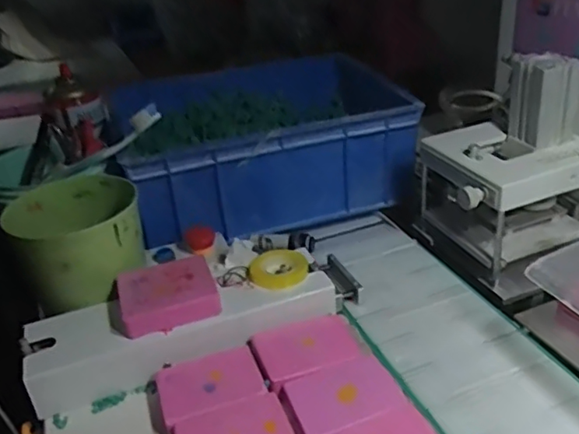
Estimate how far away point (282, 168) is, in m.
0.693
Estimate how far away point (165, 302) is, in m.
0.479
